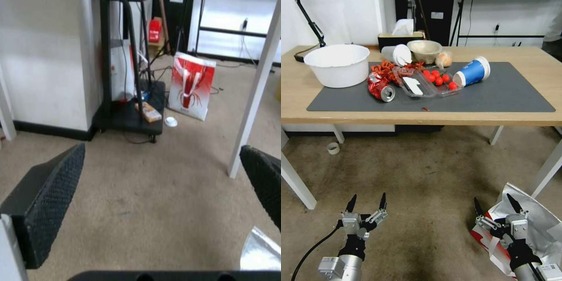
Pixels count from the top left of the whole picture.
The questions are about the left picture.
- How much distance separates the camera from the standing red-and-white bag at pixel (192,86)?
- Around 132.3 cm.
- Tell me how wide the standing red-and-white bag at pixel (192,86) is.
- Maybe 28.4 cm.
